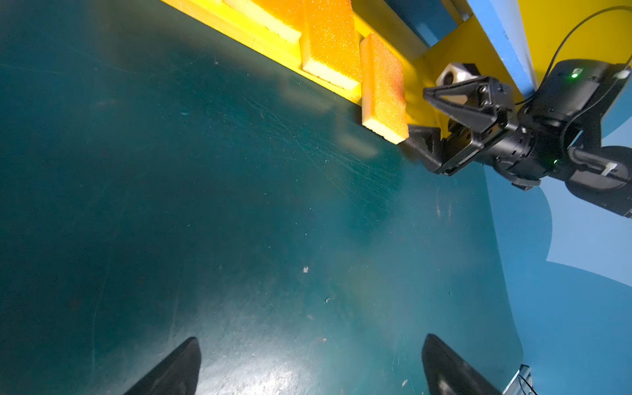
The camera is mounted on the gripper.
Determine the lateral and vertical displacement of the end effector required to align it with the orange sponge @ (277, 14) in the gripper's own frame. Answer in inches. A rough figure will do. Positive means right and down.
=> -1, -6
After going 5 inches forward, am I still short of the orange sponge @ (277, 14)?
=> Yes
